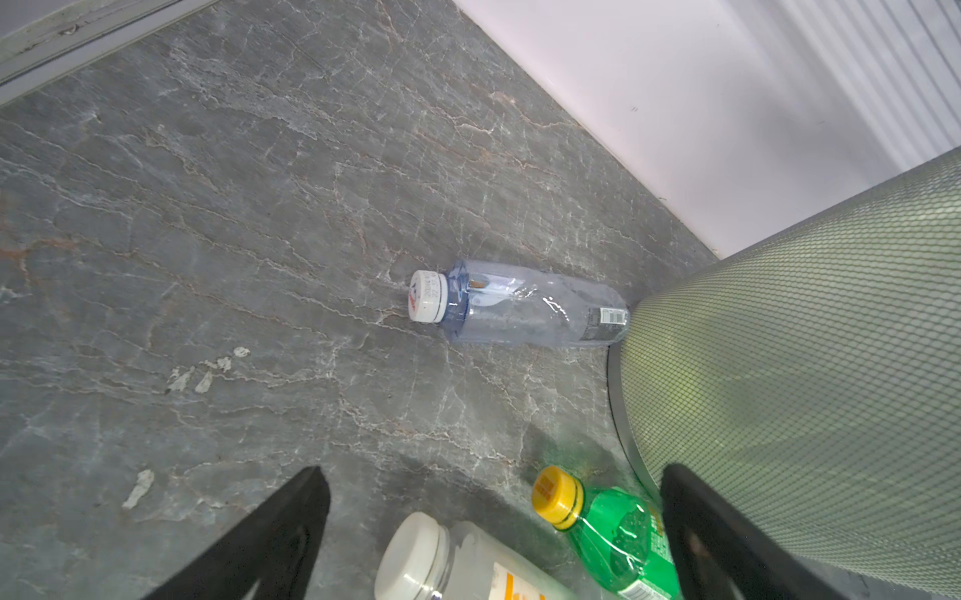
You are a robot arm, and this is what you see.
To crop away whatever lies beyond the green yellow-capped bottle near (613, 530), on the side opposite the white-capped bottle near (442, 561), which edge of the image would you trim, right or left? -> right
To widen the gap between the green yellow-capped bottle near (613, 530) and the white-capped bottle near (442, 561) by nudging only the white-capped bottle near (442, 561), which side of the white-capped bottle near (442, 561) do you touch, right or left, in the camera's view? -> right
